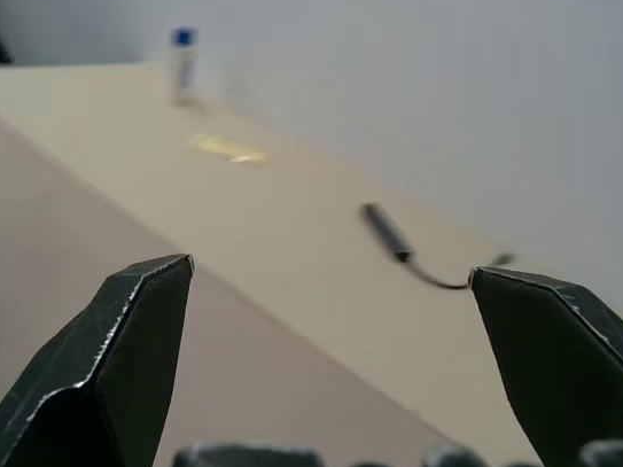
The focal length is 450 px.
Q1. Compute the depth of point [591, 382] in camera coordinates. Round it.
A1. About 0.07 m.

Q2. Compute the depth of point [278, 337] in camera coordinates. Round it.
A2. About 0.39 m.

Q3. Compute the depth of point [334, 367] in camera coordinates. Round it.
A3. About 0.38 m.

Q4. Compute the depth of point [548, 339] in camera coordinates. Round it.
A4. About 0.07 m.

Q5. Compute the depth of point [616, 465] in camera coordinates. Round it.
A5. About 0.05 m.

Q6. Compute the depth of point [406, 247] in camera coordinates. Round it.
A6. About 0.58 m.

